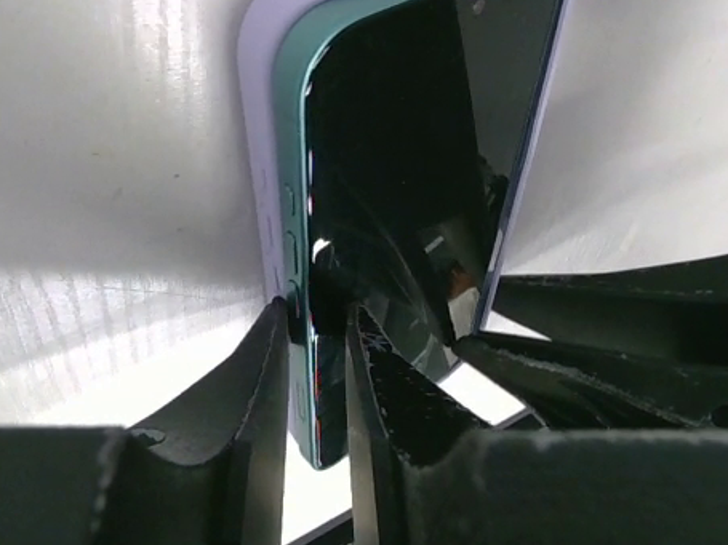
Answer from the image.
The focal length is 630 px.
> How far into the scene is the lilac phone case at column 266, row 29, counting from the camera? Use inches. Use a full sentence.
From the viewpoint of this photo, the lilac phone case at column 266, row 29 is 3.9 in away.
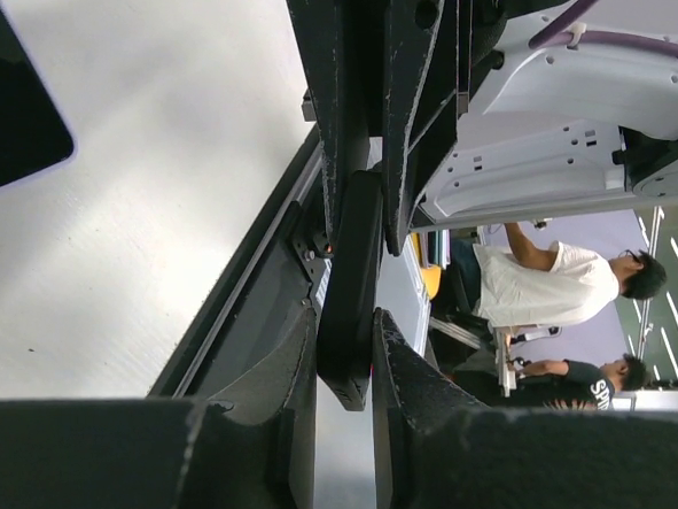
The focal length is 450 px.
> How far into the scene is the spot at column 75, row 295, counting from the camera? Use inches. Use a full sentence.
From the viewpoint of this photo, the spot at column 75, row 295 is 10.7 in away.
